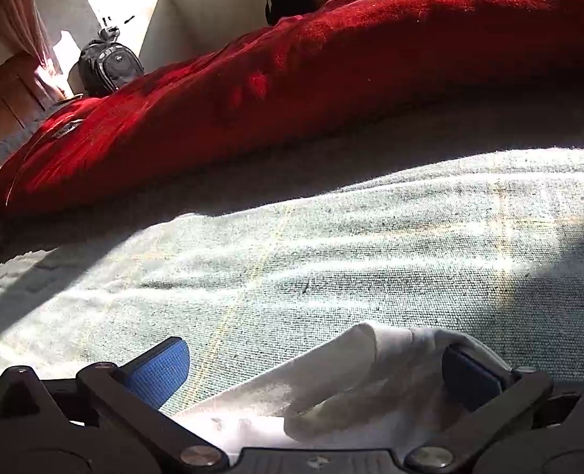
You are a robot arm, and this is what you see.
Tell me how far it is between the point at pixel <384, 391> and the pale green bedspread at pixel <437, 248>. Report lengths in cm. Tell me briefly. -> roughly 10.2 centimetres
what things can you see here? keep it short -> white fabric, pale green cloth, red fabric bundle, dark backpack, pinkish curtain, gripper fingers
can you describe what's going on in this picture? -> a gripper is reaching over a bed or similar surface covered in pale green woven cloth, with some white fabric between its fingers. a long red fabric bundle lies across the far side, and a dark backpack sits in the background. bright sunlight and strong shadows fall across everything.
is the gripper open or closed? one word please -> open
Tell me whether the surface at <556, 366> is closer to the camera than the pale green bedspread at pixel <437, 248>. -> Yes
